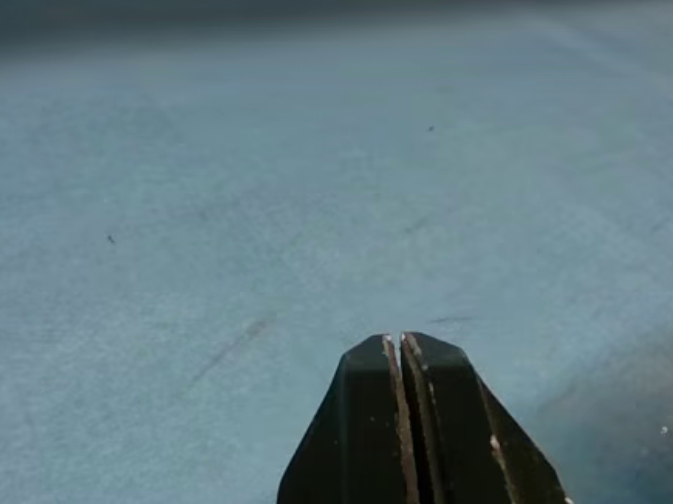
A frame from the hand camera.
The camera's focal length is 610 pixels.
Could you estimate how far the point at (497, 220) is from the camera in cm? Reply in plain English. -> The photo places the point at (497, 220) at a depth of 26.5 cm.
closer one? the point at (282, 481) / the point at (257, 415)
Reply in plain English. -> From the camera's viewpoint, the closer of the point at (282, 481) and the point at (257, 415) is the point at (282, 481).
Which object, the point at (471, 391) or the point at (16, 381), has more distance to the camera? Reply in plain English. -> Between the point at (471, 391) and the point at (16, 381), the greater distance from the camera belongs to the point at (16, 381).
